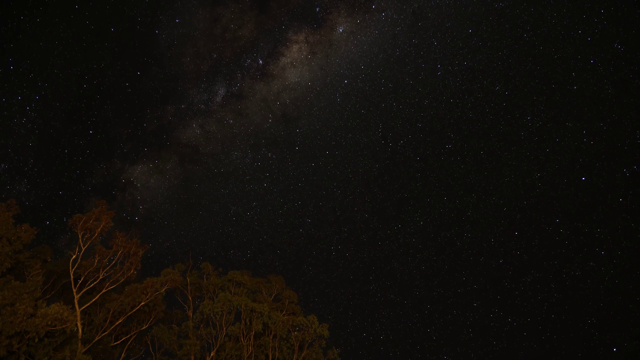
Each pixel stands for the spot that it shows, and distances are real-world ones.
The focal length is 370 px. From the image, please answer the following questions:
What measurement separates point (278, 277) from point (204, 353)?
375 centimetres

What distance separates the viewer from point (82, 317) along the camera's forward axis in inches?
444

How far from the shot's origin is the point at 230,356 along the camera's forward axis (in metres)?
13.3

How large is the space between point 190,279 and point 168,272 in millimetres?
2188

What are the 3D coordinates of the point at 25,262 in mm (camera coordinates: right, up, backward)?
(-7895, -2207, -9922)

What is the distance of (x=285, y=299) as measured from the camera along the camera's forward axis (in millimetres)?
14164

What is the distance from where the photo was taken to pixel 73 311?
9.40 metres

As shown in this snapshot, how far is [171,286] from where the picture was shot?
38.8 feet

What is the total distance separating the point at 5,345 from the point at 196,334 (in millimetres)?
6662

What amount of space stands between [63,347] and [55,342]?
672 mm

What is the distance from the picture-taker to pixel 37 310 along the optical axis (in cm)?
764

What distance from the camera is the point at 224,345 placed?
527 inches

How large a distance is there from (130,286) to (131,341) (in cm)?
290

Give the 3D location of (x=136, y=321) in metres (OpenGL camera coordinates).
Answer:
(-6.17, -4.74, -12.41)

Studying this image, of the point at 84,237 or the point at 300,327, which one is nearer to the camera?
the point at 84,237

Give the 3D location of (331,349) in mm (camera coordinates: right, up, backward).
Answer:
(421, -6086, -13258)

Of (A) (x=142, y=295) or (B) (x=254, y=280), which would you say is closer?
(A) (x=142, y=295)

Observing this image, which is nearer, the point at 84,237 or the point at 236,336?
the point at 84,237

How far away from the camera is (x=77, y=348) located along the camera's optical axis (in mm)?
9070

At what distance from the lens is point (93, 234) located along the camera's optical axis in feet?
35.8

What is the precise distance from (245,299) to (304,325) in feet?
7.72
